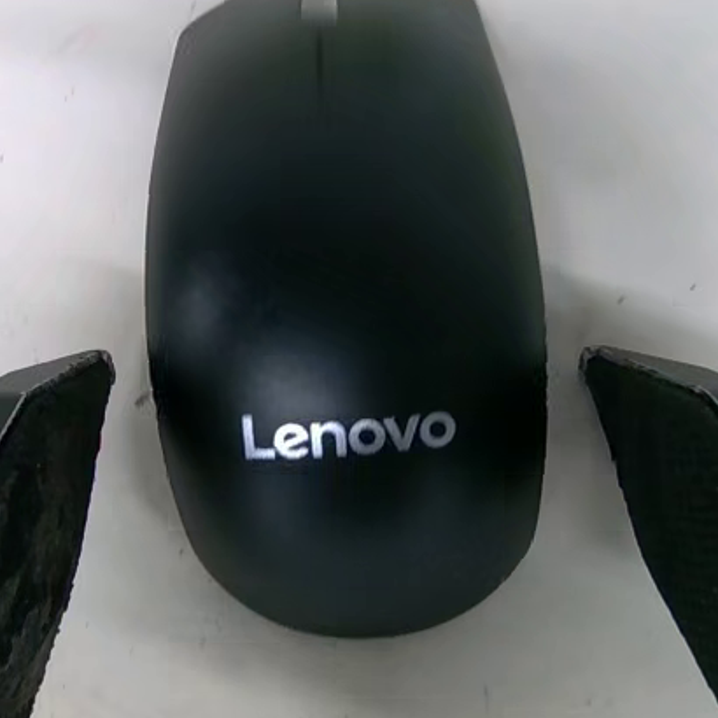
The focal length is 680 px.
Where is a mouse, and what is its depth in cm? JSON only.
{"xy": [344, 303], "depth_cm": 8.5}
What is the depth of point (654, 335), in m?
0.102
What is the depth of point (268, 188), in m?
0.094
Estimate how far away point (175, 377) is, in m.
0.092
